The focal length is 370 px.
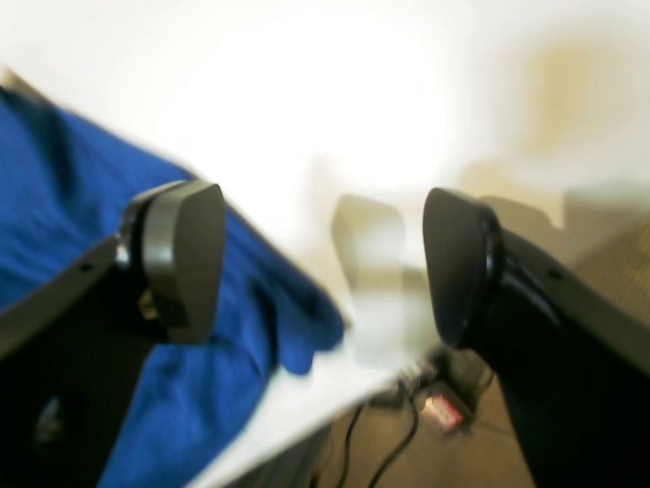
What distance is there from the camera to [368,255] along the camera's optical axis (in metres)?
0.179

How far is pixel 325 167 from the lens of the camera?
0.175m

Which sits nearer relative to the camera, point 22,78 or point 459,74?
point 459,74

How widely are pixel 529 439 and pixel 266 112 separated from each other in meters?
0.160

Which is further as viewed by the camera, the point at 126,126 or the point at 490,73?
the point at 126,126

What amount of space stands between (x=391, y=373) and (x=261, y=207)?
0.354 ft

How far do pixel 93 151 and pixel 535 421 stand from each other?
24.1cm

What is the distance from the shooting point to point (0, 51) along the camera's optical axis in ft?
0.710

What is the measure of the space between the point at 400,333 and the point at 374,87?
0.115 m

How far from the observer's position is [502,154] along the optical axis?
150 millimetres

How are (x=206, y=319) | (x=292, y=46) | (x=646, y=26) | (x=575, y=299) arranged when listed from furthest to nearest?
(x=292, y=46)
(x=646, y=26)
(x=206, y=319)
(x=575, y=299)

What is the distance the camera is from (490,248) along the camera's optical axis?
0.245ft

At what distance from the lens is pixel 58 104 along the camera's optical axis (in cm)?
21.4

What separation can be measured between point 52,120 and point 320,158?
0.551 feet

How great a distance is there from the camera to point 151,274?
0.245 feet

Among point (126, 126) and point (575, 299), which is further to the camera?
point (126, 126)

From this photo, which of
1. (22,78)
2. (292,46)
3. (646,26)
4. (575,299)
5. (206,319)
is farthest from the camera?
(22,78)

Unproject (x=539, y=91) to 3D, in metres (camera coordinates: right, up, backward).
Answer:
(0.081, 0.057, -0.141)

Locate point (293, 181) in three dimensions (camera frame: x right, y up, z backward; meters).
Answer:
(-0.016, 0.031, -0.182)

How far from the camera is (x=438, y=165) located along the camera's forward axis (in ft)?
0.522

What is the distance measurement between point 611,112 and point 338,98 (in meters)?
0.104

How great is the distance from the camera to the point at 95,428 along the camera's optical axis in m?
0.067

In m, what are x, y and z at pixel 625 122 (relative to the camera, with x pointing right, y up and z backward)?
(0.109, 0.044, -0.135)
